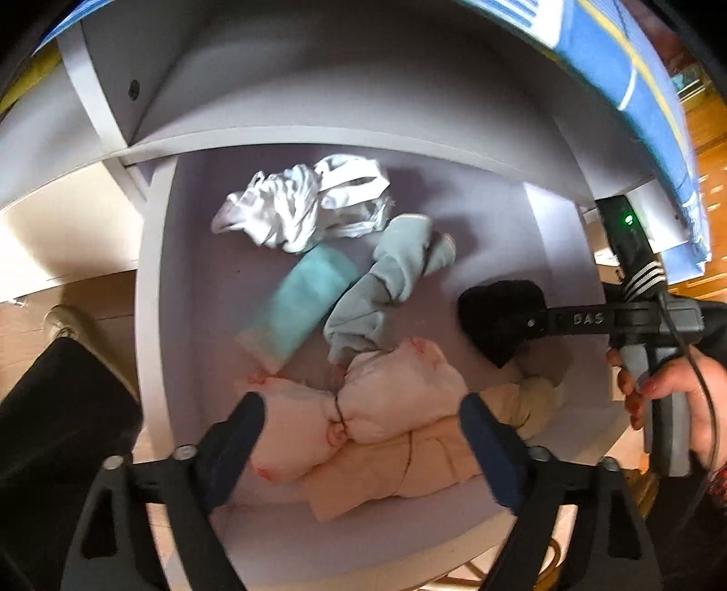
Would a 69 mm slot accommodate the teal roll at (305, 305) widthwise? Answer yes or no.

Yes.

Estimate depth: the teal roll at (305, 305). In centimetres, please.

Close to 22.2 cm.

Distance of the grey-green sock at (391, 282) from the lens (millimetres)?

Estimated at 227 mm.

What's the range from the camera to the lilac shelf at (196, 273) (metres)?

Approximately 0.219 m.

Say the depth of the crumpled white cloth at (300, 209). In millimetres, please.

That's 196 mm.

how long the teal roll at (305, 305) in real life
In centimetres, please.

11.4 cm, roughly.

